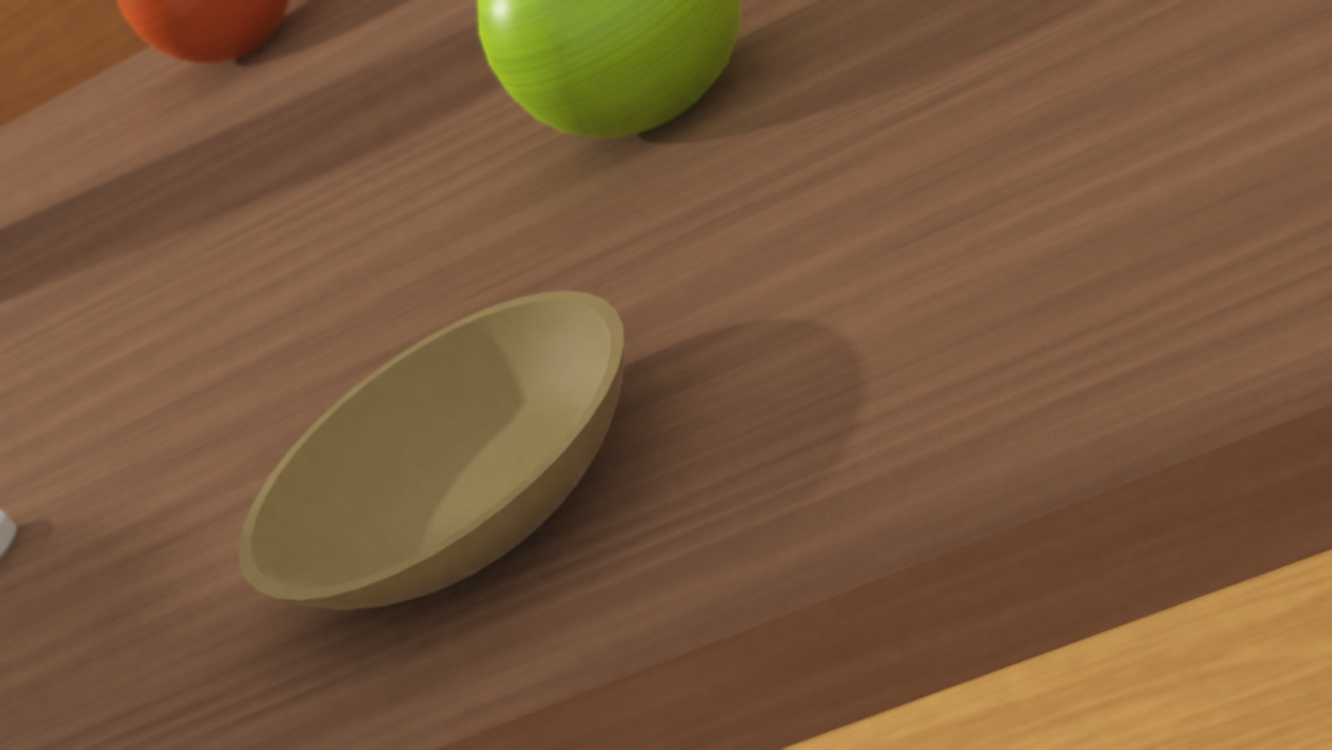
camera depth of the bowl near (440, 457) (centimetres) ... 47
nearer to lens (pixel (1164, 740) / pixel (711, 44)) ... pixel (711, 44)
nearest pick (pixel (995, 583), pixel (307, 383)) ... pixel (995, 583)
